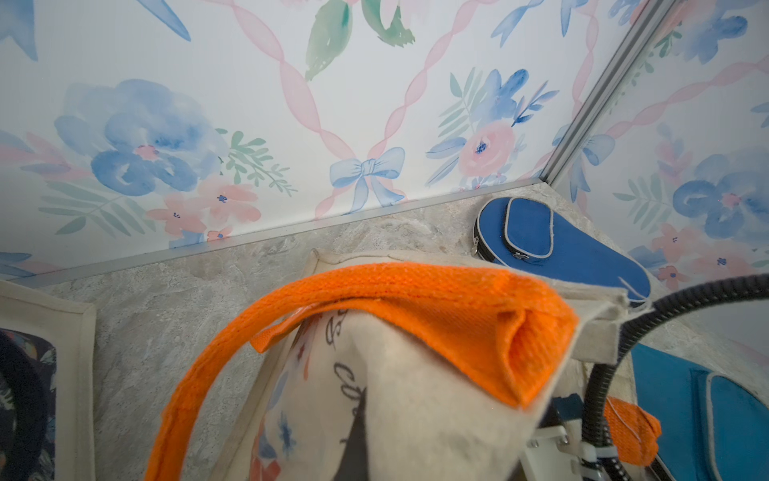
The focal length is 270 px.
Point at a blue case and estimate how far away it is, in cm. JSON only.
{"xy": [524, 237], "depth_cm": 46.5}
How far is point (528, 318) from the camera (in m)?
0.071
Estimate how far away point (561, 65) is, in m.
0.490
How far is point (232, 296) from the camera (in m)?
0.370
